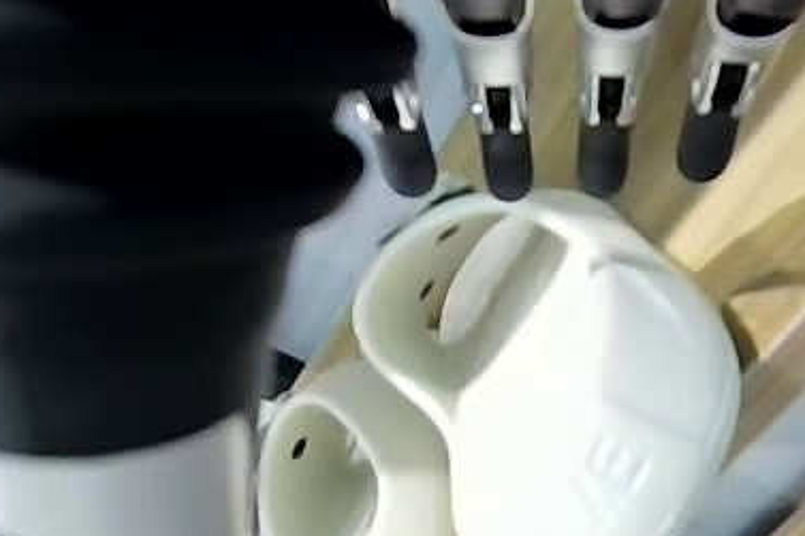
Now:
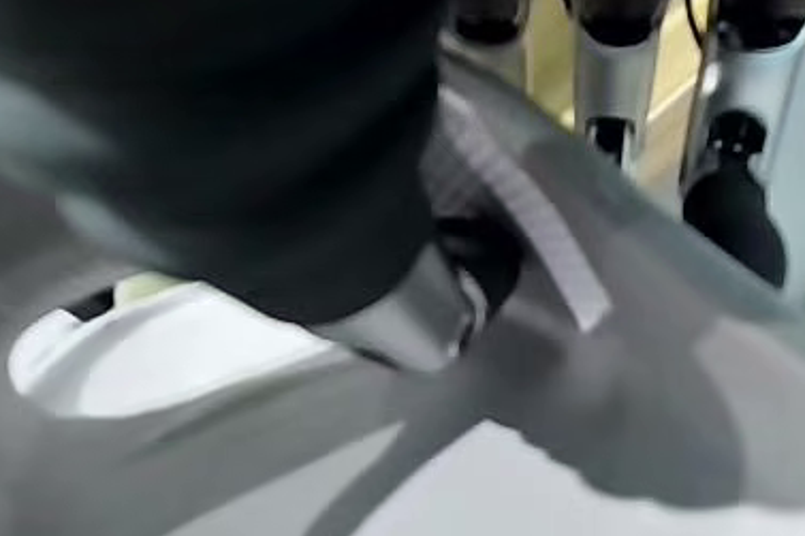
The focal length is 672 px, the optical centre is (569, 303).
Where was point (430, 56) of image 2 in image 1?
on the gripper
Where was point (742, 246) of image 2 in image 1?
on the gripper
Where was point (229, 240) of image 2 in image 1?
on the gripper
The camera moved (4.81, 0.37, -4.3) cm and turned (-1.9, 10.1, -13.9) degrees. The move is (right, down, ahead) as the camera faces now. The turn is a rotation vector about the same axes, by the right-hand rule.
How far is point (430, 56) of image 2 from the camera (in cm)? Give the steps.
In image 1: it moves with the camera, so can't triangulate
Depth ≈ 6.4 cm
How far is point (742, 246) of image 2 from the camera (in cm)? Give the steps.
In image 1: it moves with the camera, so can't triangulate
Depth ≈ 11.3 cm
